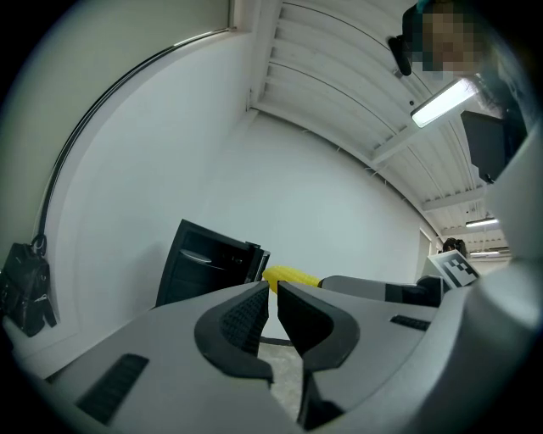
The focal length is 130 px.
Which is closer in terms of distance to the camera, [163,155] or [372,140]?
[163,155]

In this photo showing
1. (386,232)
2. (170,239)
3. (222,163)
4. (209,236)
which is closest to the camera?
(209,236)

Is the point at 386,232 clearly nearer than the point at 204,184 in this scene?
No

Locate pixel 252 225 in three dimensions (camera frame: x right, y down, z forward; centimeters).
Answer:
(-19.5, 7.5, 126.8)

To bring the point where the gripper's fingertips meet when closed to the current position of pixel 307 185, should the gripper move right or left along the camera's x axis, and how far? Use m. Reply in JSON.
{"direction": "right", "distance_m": 0.415}

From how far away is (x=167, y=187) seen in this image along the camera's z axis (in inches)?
29.17

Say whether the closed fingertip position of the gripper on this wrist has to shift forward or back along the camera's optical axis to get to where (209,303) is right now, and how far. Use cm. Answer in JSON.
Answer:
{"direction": "back", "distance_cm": 4.7}

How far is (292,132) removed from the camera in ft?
5.16

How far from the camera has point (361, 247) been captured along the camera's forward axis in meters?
1.48

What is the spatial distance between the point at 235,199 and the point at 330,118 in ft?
5.45

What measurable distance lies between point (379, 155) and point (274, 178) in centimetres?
157.9

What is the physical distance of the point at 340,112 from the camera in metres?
1.27

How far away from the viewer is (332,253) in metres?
1.39

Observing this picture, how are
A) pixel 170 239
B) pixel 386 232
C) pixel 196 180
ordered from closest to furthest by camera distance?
pixel 170 239 < pixel 196 180 < pixel 386 232

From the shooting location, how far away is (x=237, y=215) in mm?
1251

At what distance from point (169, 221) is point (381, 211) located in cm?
268.3

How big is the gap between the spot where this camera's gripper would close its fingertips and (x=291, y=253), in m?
1.25

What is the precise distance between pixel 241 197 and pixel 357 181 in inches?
65.16

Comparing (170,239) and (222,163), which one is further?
(222,163)

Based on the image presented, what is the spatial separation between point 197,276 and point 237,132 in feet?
5.19

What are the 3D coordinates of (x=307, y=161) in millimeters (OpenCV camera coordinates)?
(456, -720, 1530)

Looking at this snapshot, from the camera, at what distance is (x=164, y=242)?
0.84 meters

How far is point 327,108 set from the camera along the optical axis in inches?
50.86

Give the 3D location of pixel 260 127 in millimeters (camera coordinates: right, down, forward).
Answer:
(-146, -1196, 1488)

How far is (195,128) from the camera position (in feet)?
2.51

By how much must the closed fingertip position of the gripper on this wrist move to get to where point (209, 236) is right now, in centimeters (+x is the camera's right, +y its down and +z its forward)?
(-28.3, 2.8, 41.5)

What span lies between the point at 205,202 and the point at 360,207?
193.6 centimetres
